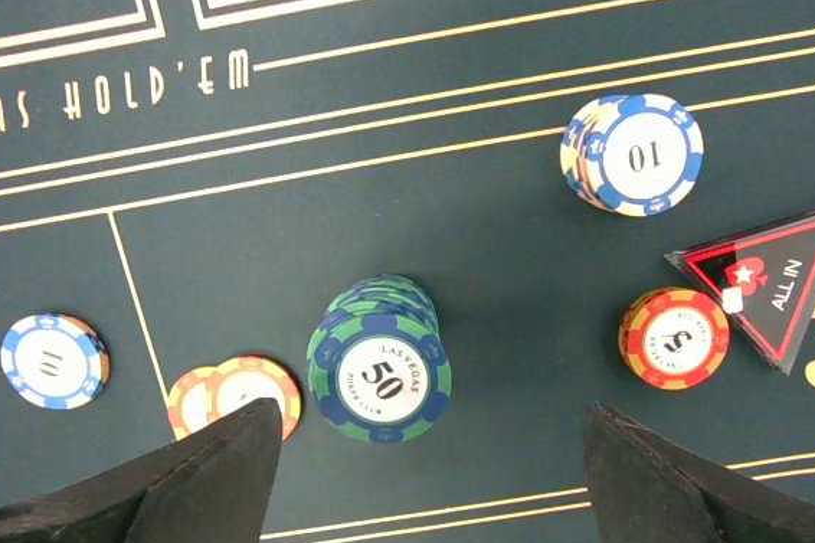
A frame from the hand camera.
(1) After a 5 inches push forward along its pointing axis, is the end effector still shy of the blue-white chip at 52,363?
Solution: no
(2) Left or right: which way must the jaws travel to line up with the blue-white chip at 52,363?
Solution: left
